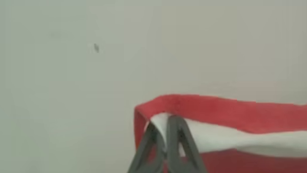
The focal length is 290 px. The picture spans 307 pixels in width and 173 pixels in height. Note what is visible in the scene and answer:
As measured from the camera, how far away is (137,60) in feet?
1.072

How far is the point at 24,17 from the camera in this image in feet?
0.916

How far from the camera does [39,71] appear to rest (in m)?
0.290

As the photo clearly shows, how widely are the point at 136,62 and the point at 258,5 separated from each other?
185mm

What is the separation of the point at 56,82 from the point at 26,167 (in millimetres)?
95

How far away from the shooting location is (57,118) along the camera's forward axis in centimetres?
30.3

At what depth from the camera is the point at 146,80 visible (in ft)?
1.096

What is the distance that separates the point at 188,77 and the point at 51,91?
0.518ft

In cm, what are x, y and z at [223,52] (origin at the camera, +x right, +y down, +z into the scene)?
(8.8, -4.3, 36.8)

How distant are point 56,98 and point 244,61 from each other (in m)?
0.241

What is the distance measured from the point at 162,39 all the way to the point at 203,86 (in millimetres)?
80

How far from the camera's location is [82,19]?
11.77 inches

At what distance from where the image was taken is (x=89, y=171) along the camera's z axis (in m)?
0.324

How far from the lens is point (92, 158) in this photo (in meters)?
0.323

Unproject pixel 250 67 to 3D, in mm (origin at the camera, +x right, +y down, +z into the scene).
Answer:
(131, -26, 389)

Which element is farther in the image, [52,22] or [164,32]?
[164,32]

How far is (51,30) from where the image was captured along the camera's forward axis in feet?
0.950

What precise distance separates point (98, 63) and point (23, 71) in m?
0.074

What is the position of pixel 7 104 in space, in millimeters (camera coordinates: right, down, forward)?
(-144, 18, 283)
